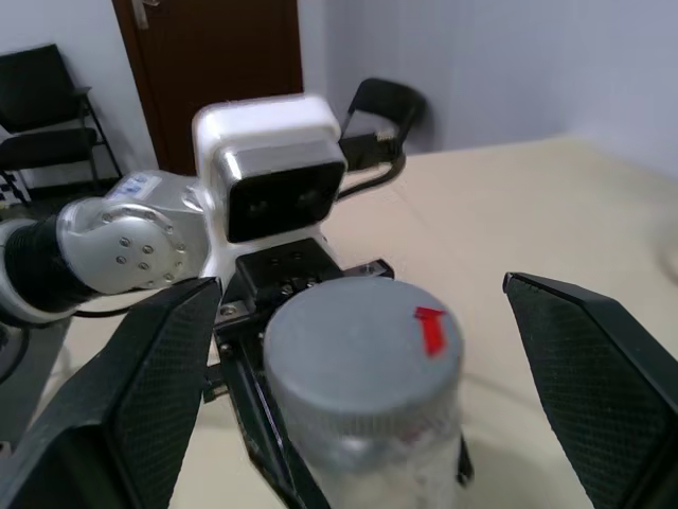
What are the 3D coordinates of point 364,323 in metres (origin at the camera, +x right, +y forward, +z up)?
(0.008, 0.097, -0.016)

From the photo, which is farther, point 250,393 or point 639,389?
point 250,393

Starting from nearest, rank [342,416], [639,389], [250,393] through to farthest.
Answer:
[639,389], [342,416], [250,393]

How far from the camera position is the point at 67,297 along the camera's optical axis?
0.240 m

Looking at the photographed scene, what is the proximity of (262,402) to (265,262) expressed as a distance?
58mm

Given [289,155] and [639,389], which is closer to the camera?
[639,389]

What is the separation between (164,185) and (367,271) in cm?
13.2

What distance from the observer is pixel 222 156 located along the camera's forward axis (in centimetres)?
12.4

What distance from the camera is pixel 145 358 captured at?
64 mm

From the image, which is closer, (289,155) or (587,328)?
(587,328)

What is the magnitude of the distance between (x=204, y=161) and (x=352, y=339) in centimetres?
7.4

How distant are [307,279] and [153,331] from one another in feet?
0.302

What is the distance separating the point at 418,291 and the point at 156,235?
0.164 metres

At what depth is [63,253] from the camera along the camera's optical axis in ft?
0.721

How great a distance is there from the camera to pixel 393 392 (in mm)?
85

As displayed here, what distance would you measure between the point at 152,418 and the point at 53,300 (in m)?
0.219

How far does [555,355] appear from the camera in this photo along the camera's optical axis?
82 millimetres

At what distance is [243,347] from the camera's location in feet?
0.466

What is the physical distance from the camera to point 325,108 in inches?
5.49

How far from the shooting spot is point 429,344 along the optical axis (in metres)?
0.094

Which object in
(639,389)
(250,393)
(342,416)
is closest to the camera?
(639,389)

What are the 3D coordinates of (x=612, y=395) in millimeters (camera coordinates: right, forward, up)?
(45, 66, -23)

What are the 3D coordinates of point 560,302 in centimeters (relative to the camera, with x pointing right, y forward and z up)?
(4.5, 8.0, -1.0)
